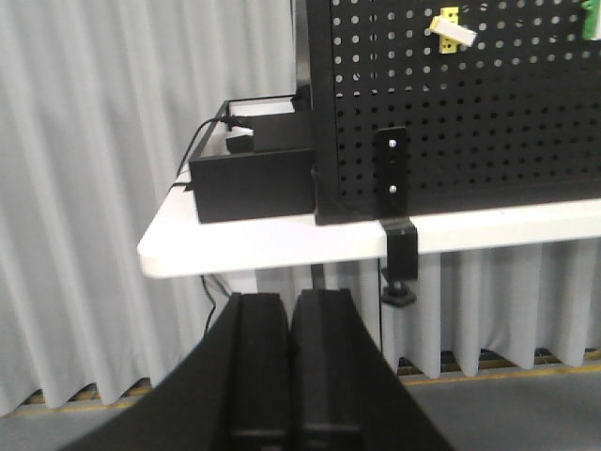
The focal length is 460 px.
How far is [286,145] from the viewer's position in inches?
19.21

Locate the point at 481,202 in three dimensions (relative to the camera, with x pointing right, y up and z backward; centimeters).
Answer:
(19.5, 0.4, -47.2)

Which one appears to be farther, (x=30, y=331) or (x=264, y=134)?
(x=30, y=331)

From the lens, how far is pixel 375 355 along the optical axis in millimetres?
90

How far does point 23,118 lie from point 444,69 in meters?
1.06

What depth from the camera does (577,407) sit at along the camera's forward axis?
1291 millimetres

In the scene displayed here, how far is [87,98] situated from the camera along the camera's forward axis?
1.13m

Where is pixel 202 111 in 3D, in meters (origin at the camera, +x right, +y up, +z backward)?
(-0.222, 0.243, -1.187)

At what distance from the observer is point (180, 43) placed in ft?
3.70

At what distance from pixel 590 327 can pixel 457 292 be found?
1.495 feet

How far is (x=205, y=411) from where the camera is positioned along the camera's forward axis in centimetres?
7.0

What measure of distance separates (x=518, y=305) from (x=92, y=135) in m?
1.25

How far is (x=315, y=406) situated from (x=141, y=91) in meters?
1.18

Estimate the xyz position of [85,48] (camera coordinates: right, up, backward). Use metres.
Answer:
(-0.471, 0.366, -1.081)

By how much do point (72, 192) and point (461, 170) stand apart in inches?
42.11

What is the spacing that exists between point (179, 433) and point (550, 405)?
1.54 m

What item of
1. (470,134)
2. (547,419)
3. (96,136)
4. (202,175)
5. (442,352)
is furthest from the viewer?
(442,352)

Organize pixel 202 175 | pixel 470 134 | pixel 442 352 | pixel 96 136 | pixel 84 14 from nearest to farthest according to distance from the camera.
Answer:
pixel 470 134
pixel 202 175
pixel 84 14
pixel 96 136
pixel 442 352

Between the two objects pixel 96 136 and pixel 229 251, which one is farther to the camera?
pixel 96 136

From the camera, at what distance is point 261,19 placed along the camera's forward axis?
43.92 inches

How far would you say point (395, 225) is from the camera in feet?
1.49

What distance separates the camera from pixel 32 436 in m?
1.36

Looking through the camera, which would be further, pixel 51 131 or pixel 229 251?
pixel 51 131
